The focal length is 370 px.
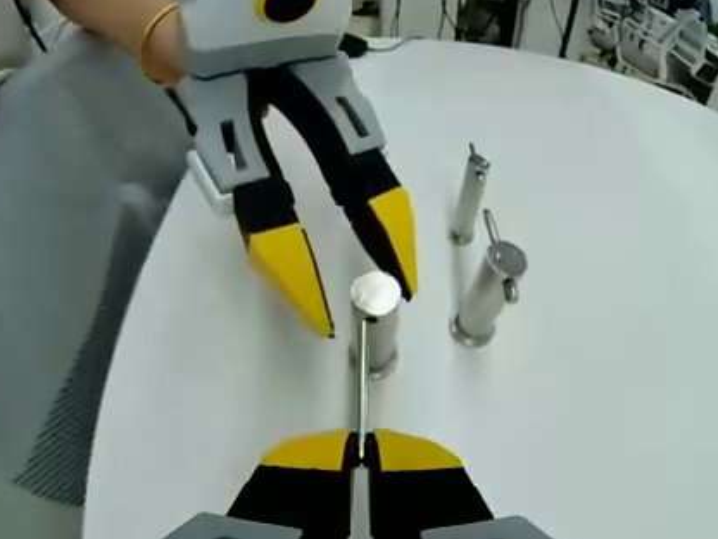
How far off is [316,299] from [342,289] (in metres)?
0.08

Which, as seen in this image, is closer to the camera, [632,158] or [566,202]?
[566,202]

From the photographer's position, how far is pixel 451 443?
16.1 centimetres

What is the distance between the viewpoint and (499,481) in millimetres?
147

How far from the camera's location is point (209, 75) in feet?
0.45

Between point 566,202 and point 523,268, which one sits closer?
point 523,268

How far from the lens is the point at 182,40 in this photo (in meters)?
0.12

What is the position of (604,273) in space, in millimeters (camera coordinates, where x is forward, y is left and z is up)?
(218, -175, -3)

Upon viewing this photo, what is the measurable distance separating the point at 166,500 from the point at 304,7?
0.778 feet

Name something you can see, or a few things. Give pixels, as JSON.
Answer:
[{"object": "slim cotter pin", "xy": [361, 384]}]

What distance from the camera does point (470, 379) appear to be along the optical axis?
180mm

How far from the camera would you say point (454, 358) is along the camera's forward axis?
0.19 m

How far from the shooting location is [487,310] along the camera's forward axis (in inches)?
6.54

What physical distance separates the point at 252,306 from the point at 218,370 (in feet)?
0.14

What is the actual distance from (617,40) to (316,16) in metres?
2.38

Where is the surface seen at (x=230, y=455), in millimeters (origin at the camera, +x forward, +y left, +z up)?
(157, 63, -92)

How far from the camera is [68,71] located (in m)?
0.19

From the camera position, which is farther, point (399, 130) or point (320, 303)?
point (399, 130)
